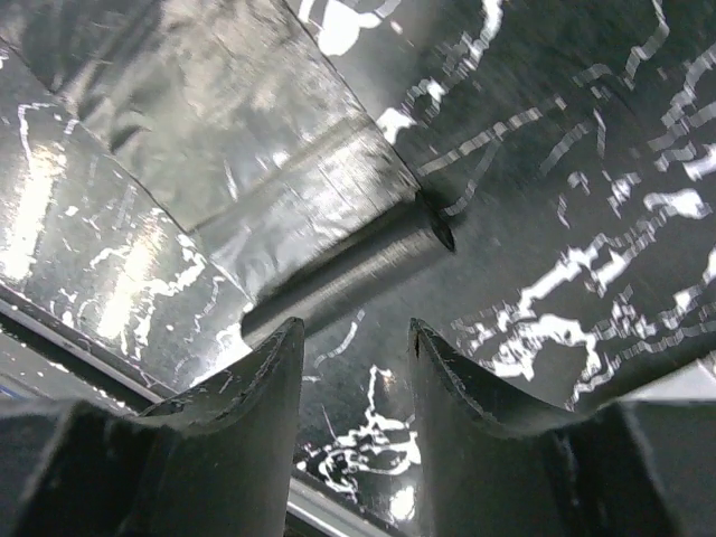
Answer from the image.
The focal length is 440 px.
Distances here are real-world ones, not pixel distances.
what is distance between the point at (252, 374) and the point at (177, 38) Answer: 16.4 centimetres
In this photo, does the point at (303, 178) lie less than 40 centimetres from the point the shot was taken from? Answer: yes
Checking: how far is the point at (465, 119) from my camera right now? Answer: 18.2 centimetres
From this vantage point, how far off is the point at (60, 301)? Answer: 28.3 centimetres
